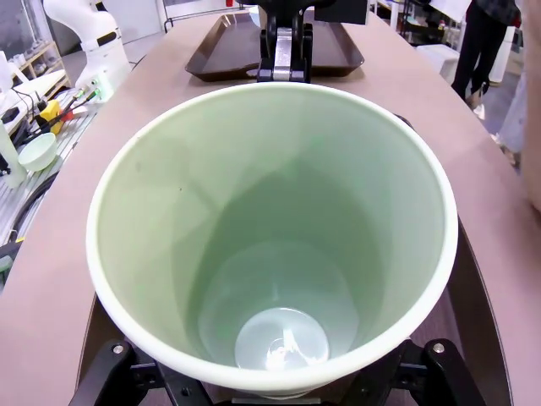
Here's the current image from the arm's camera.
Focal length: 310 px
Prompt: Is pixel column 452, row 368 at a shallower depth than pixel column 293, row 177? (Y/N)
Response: Y

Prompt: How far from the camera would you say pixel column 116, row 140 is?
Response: roughly 36.9 centimetres

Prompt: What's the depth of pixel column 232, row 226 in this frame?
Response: roughly 14.7 centimetres

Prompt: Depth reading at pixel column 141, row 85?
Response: roughly 47.6 centimetres

